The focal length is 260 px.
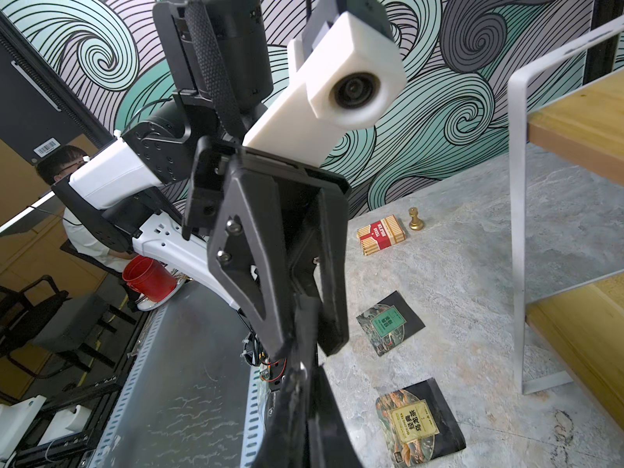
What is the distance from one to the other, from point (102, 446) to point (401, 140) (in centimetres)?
91.7

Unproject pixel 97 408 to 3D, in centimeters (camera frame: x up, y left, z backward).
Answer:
(-39.4, 52.0, -61.4)

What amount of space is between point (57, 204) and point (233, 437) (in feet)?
1.375

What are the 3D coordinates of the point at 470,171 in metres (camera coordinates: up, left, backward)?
(0.131, -0.349, -0.600)

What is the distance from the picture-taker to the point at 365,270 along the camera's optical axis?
21.62 inches

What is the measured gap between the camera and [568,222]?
1.425ft

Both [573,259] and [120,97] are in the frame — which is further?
[120,97]

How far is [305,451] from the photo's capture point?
0.218 ft

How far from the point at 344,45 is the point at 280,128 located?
0.048m

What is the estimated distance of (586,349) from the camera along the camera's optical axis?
0.205 meters

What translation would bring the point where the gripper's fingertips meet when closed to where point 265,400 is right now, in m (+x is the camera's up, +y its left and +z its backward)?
(-0.216, 0.076, -0.353)

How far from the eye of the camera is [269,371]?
471 mm

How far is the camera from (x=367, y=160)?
0.664m

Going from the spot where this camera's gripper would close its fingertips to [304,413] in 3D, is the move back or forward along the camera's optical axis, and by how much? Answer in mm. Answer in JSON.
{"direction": "back", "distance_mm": 24}

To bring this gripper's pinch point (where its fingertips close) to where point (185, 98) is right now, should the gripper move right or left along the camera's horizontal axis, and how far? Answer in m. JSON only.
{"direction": "left", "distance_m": 0.091}

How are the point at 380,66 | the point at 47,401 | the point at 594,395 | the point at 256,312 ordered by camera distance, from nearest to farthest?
the point at 380,66 → the point at 256,312 → the point at 594,395 → the point at 47,401

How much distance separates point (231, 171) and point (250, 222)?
0.029 m

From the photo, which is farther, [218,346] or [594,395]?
[218,346]

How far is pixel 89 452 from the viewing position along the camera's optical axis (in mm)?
543

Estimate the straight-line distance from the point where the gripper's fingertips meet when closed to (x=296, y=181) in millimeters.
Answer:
89

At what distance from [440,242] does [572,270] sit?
179mm

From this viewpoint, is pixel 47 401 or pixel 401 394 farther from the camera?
pixel 47 401

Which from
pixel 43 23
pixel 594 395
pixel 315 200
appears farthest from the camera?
pixel 43 23

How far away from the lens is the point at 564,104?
143 mm

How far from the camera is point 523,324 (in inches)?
9.86

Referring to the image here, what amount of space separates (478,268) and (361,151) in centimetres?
35.0

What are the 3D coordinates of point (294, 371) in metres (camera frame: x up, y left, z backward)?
(-0.041, 0.006, -0.083)
